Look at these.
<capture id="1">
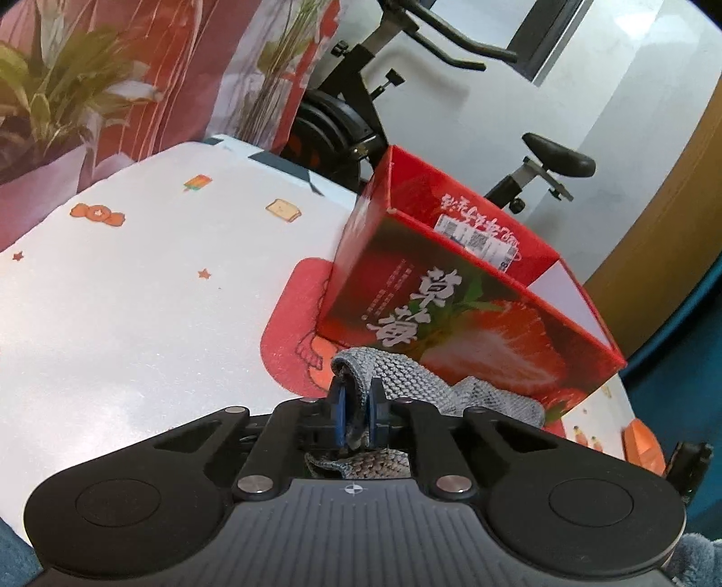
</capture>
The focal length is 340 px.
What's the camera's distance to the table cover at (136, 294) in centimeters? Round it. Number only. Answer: 22
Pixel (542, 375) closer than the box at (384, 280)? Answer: nope
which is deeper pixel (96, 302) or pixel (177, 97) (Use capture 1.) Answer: pixel (177, 97)
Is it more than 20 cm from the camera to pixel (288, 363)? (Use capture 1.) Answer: yep
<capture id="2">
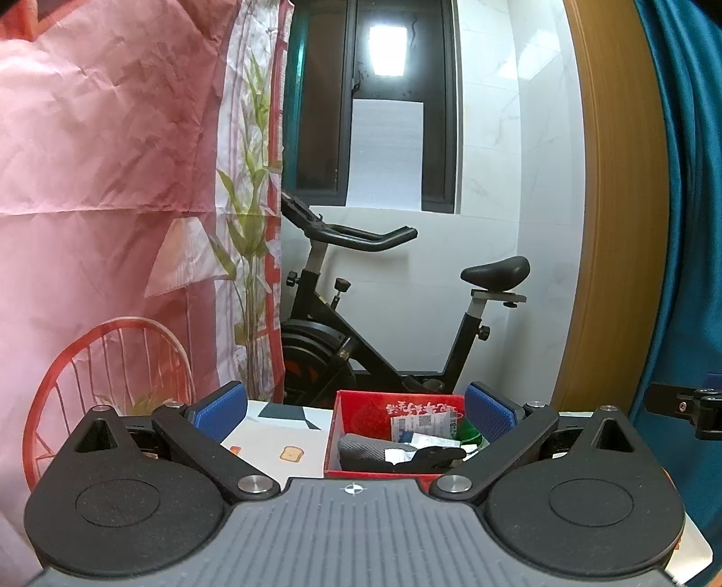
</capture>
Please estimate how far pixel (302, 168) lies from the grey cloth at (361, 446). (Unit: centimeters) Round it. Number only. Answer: 137
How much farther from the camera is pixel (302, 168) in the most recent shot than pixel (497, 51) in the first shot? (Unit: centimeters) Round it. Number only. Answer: 100
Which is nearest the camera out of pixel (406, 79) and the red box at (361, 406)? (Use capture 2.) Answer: red box at (361, 406)
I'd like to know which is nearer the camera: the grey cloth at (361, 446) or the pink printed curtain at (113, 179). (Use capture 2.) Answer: pink printed curtain
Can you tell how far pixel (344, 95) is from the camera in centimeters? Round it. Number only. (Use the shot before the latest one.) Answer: 82
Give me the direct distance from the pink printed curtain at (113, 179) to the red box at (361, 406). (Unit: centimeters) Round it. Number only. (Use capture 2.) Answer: 56
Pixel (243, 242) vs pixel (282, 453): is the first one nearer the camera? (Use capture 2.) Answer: nope
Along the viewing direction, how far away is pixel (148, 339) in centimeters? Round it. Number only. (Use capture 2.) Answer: 44
